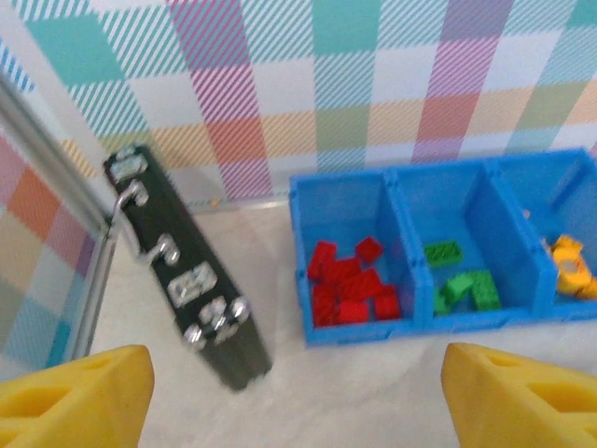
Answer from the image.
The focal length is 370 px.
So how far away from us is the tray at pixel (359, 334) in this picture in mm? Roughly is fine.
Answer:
471 mm
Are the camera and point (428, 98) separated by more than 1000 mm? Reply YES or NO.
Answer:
NO
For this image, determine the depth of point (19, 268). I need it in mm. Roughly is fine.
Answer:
512 mm
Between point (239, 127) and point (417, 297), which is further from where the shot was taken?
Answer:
Point (239, 127)
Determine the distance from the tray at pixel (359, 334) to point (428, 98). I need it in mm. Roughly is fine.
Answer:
379 mm
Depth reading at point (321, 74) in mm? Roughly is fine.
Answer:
527 mm
